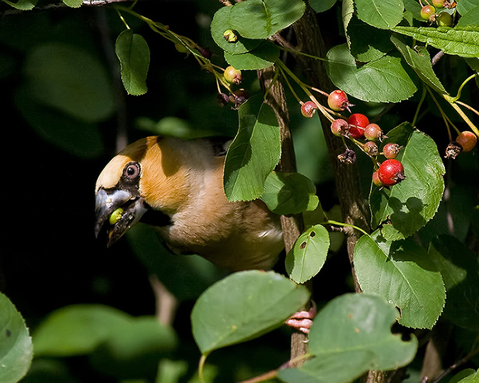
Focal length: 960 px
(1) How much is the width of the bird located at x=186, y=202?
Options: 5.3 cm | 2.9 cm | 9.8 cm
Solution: 5.3 cm
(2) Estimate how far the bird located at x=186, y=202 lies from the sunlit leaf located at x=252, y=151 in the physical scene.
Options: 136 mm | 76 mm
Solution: 136 mm
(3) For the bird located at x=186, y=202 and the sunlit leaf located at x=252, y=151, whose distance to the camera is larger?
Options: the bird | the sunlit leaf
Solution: the bird
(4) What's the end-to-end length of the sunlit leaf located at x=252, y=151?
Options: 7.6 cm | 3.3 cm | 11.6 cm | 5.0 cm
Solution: 3.3 cm
